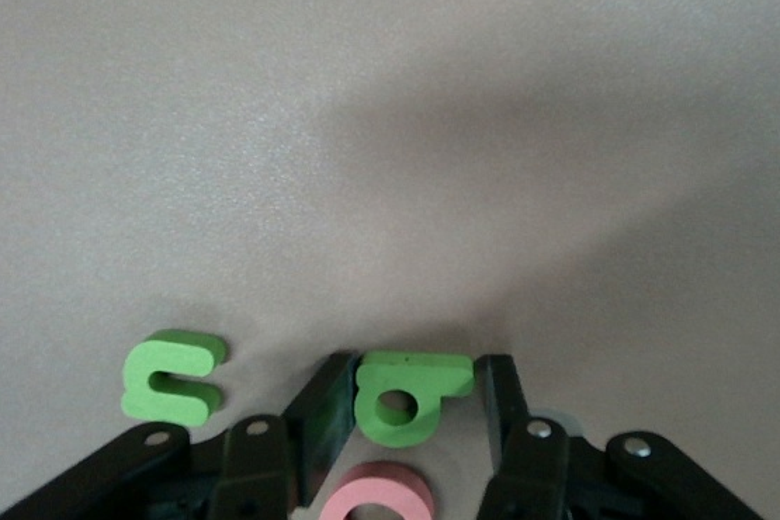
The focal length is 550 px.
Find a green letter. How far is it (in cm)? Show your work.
Location: (420, 374)
Edge pixels: (411, 445), (416, 353)
Size in pixels = √((416 − 411)² + (445 − 353)²) = 92 px
Real size ≈ 2.5 cm
Depth = focal length × real size / size in pixels = 550 × 2.5 / 92 = 14.9 cm
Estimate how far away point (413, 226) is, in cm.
15.1
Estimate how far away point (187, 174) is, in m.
0.149
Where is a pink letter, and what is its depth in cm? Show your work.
Location: (380, 494)
Edge pixels: (333, 491), (430, 491)
Size in pixels = 430 − 333 = 97 px
Real size ≈ 2.7 cm
Depth = focal length × real size / size in pixels = 550 × 2.7 / 97 = 15.3 cm
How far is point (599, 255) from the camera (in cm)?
15.3
